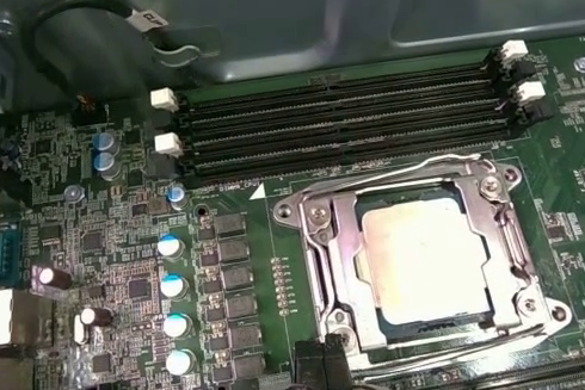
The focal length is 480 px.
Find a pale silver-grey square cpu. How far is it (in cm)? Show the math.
Pixel: (423, 257)
Edges: (418, 200), (433, 319)
Span in pixels = √((433 - 418)² + (319 - 200)²) = 120 px
True span ≈ 4.4 cm
Distance = focal length · true span / span in pixels = 480 · 4.4 / 120 = 17.6 cm
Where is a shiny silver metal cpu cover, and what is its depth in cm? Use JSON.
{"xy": [350, 261], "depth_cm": 17.5}
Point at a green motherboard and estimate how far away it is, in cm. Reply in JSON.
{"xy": [582, 153], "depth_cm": 19.9}
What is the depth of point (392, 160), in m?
0.196
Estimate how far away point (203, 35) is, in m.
0.184
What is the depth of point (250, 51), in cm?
19.8
